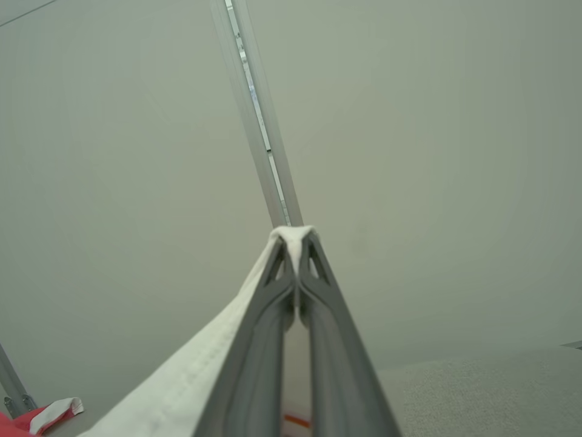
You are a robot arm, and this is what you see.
| the point at (82,284) distance from lens | 759 mm. |
| the point at (425,33) camera range | 568 mm. |
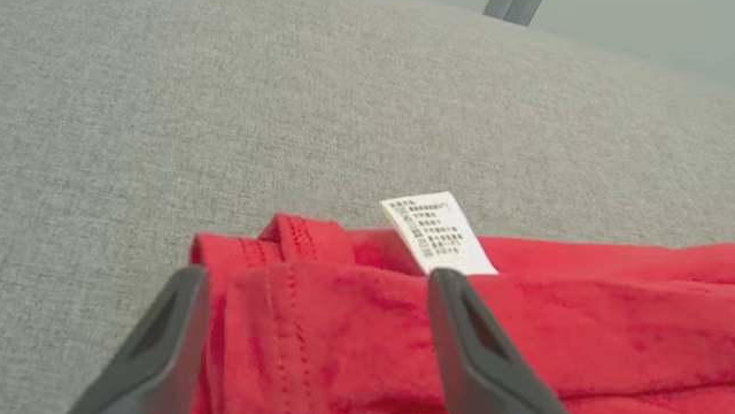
| the point at (513,32) distance from lens | 387 mm. |
| the point at (68,321) camera range | 137 mm. |
